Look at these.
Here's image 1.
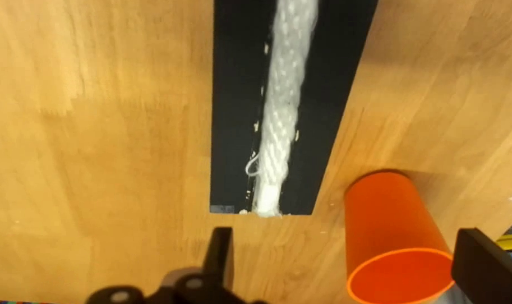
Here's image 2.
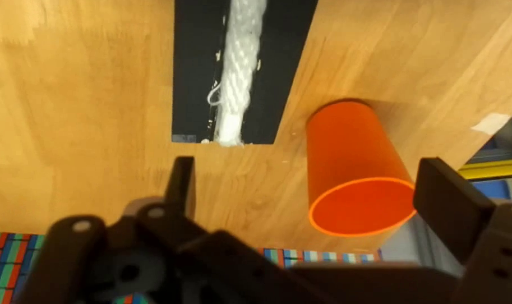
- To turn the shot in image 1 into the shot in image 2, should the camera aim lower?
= yes
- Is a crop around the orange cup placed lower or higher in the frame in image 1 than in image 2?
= lower
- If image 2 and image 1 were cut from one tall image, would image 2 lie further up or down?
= down
